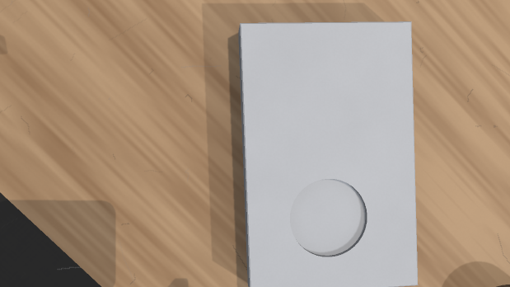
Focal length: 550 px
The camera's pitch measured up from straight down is 4 deg.
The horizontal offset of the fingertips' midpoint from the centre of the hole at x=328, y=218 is 73 mm.
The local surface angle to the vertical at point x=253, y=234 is 89 deg.
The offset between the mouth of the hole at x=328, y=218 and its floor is 3 mm.
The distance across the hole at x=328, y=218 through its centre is 37 mm.
